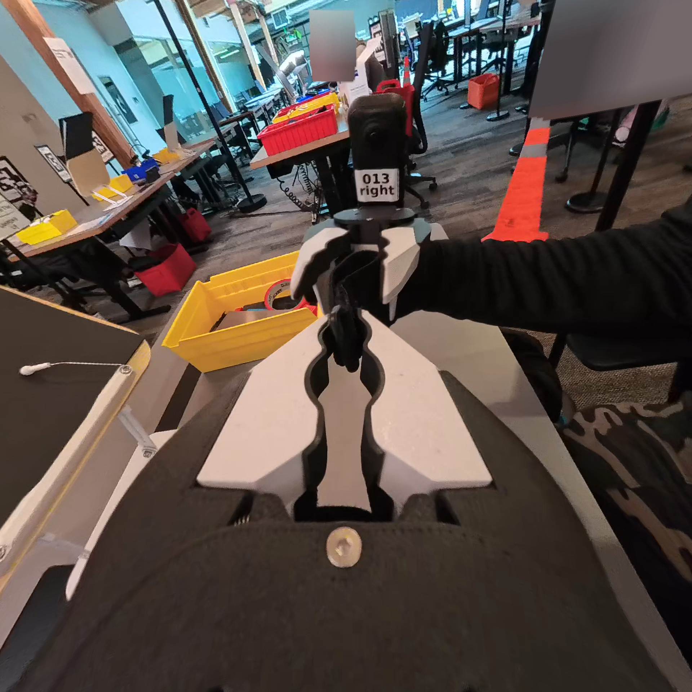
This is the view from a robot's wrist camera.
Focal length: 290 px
Operator: The spot at (558, 273) or the black cloth at (344, 337): which one is farther away from the camera?
Robot: The spot at (558, 273)
Operator: Need depth of the spot at (647, 237) from the camera.
Robot: 30.0 centimeters
Operator: how far away is the spot at (192, 153) from the camera in this shot
Robot: 307.4 centimeters
